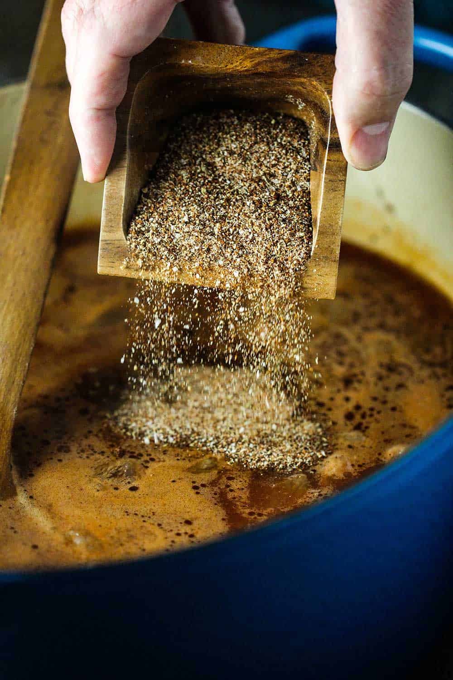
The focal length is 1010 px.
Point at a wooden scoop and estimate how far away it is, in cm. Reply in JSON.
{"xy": [232, 85], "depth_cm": 34.6}
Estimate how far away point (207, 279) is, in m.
0.33
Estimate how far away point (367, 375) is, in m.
0.41
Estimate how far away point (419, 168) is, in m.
0.45
